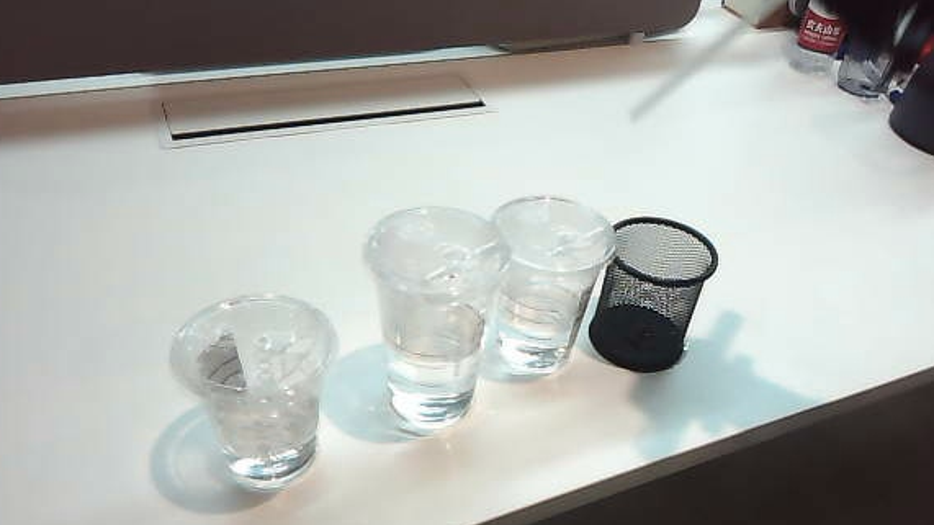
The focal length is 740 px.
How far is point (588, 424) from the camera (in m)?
0.580
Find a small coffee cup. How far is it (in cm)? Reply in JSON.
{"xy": [257, 381], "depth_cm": 44.8}
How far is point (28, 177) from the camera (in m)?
0.742
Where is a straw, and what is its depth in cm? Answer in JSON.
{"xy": [692, 67], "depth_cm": 112.3}
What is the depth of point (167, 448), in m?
0.523
